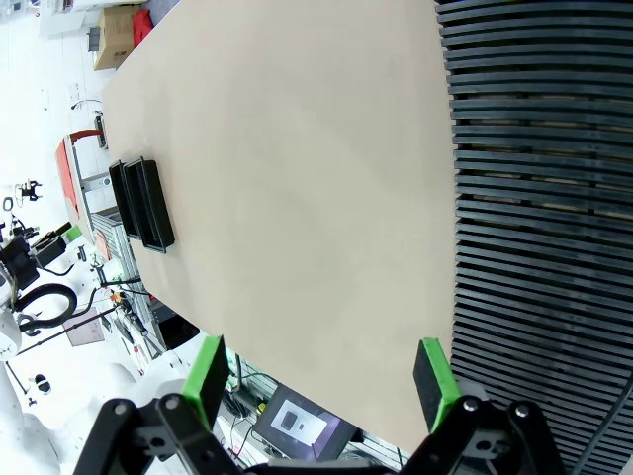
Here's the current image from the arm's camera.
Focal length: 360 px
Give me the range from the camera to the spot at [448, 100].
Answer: 0.216 meters
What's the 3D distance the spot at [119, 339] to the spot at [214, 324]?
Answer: 2.506 meters
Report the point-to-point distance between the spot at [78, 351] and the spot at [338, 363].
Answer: 3.152 meters
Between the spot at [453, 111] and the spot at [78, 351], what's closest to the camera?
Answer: the spot at [453, 111]
